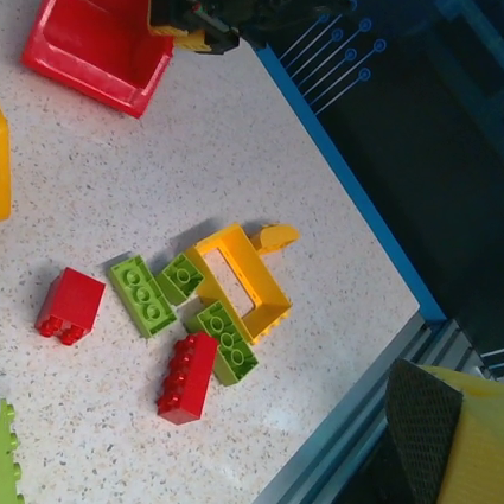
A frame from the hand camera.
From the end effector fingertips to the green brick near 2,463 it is 21.0 cm.
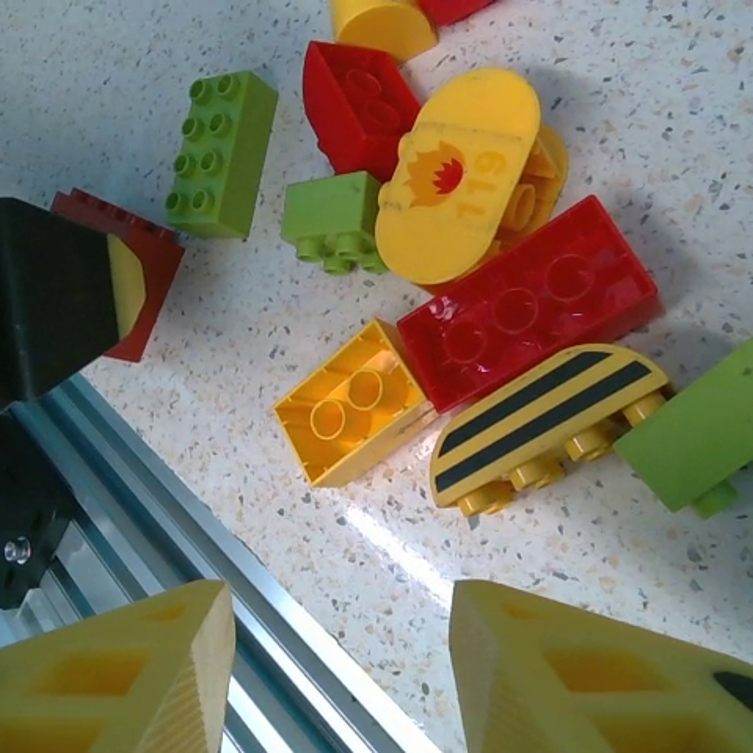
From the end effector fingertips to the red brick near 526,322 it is 10.1 cm.
